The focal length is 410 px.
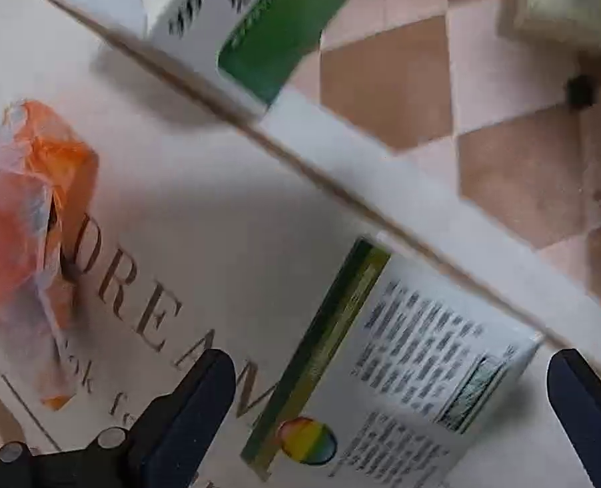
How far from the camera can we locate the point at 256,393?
14.1 cm

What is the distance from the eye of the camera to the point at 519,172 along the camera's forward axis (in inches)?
4.52

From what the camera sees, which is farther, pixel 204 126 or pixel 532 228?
pixel 204 126

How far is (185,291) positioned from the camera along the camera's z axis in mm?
147

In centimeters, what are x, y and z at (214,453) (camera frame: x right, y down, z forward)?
(-3.8, 8.4, 14.8)

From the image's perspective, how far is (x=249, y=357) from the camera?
141 mm

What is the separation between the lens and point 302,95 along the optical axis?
134 millimetres

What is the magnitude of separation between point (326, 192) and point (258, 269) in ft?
0.112

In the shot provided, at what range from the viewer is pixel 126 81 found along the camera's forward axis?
6.03 inches

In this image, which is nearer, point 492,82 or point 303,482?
point 492,82

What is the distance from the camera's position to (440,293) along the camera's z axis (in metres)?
0.121

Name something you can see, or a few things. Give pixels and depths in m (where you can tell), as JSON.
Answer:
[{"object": "crumpled orange plastic wrapper", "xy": [23, 217]}, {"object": "flat green-and-white box", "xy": [386, 377], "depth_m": 0.128}]

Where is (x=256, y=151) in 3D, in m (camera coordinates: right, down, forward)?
(-0.016, -0.031, 0.137)

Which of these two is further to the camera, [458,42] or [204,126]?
[204,126]

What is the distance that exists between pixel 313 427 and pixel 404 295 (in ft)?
0.192

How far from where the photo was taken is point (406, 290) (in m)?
0.124

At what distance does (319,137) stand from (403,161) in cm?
2.9

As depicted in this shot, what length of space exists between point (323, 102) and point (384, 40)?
0.099 feet
